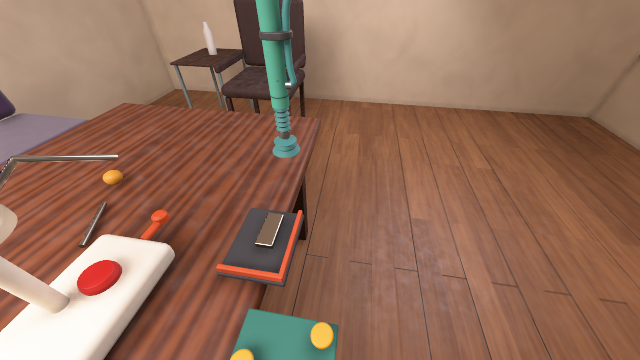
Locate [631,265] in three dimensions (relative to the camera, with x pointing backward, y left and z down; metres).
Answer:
(-1.264, -1.676, 0.460)

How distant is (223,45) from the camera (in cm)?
273.4

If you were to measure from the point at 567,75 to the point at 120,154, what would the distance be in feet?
12.059

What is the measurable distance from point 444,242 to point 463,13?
7.150 ft

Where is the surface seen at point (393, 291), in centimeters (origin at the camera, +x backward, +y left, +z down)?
(-115.7, -36.2, 54.9)

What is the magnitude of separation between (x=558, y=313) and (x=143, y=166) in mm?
1814

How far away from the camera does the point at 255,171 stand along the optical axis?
720mm

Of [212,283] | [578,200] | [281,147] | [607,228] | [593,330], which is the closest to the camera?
[281,147]

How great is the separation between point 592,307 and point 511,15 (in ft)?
7.862

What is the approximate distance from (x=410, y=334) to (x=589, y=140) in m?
2.684

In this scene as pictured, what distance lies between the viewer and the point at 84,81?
213.3 cm

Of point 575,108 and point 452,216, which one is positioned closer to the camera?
point 452,216

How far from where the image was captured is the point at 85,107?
7.100ft

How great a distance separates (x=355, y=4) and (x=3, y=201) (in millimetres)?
2698

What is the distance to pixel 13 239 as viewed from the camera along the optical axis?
533 millimetres

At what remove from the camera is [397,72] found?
261.5cm

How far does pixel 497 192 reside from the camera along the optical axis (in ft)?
5.536

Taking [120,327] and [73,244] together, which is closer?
[120,327]

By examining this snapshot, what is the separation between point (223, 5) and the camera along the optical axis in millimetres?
2473

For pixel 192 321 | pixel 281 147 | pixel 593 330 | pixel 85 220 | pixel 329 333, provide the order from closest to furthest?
pixel 281 147 → pixel 329 333 → pixel 192 321 → pixel 85 220 → pixel 593 330

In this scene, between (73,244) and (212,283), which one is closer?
(212,283)

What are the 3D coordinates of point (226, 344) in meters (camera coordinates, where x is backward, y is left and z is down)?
(-0.383, 0.152, 0.268)

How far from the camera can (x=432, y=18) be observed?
225.7cm
